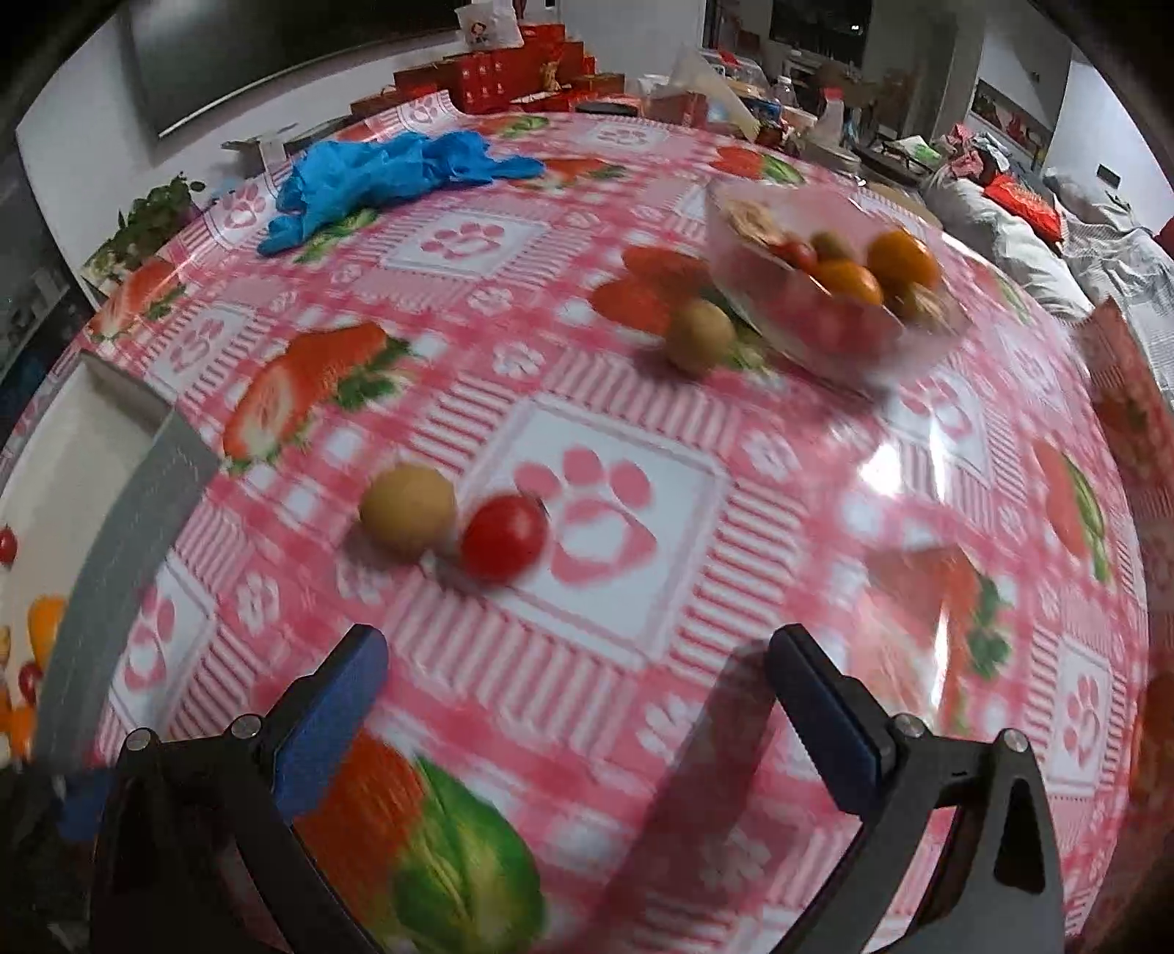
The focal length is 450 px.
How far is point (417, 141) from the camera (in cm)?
24.0
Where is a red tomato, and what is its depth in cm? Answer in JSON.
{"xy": [503, 541], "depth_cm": 10.8}
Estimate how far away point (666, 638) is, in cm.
11.3
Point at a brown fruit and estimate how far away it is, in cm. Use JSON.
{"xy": [409, 501], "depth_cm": 11.0}
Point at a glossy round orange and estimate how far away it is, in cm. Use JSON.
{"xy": [841, 276], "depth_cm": 14.3}
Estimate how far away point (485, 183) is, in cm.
25.5
